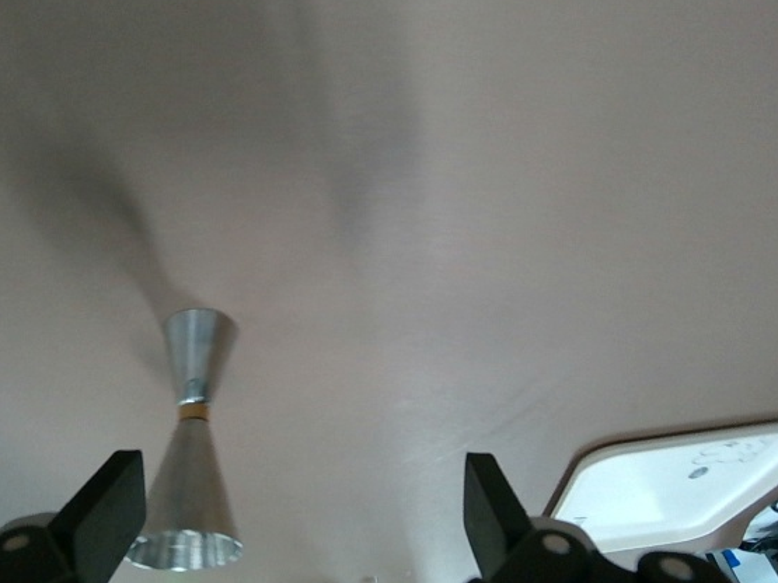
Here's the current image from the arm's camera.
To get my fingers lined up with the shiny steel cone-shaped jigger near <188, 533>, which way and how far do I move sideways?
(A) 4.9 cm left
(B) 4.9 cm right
(A)

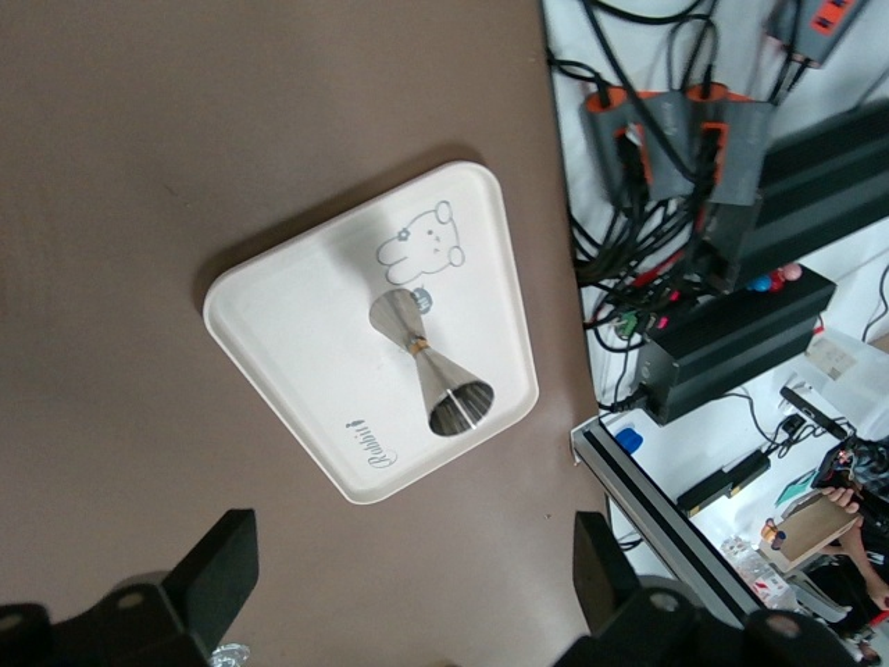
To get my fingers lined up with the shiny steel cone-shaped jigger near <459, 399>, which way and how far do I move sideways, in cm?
1.6 cm right

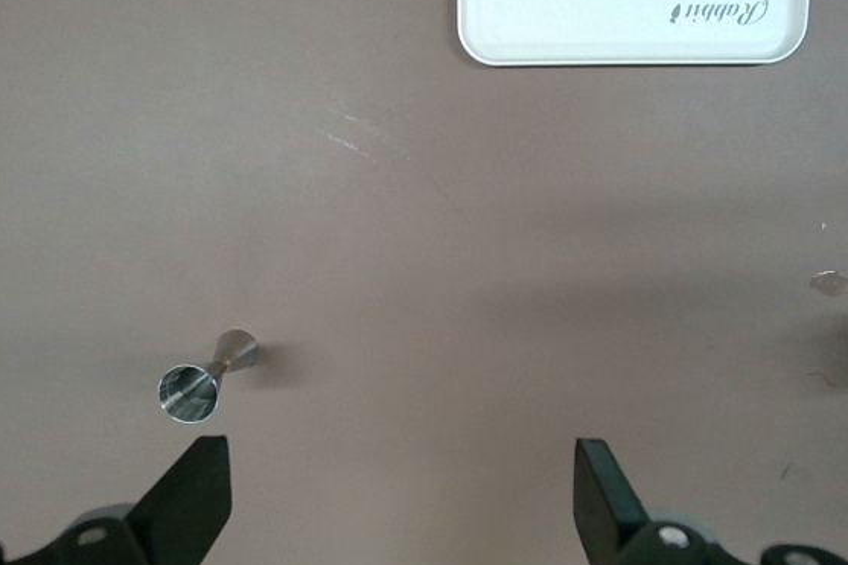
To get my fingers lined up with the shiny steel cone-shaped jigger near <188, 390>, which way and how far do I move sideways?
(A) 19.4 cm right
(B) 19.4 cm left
(B)

